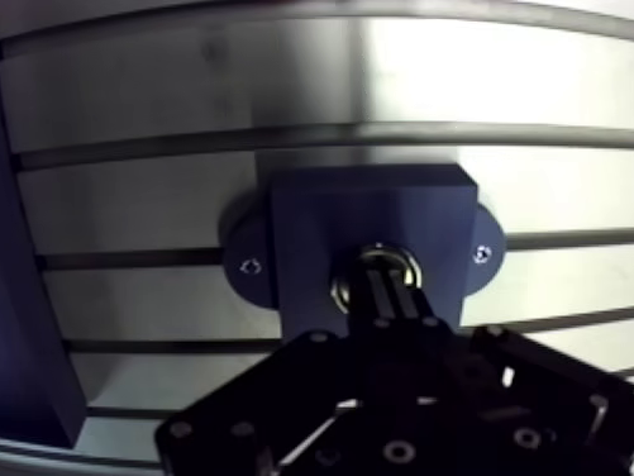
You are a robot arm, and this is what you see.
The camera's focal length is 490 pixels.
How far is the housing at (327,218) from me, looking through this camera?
about 17 centimeters
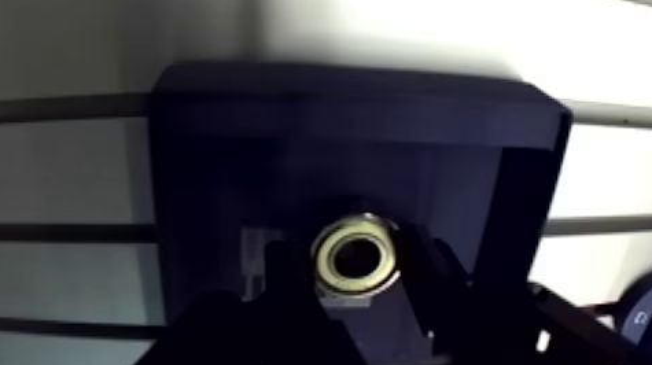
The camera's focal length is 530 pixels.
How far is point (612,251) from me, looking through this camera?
about 22 centimeters
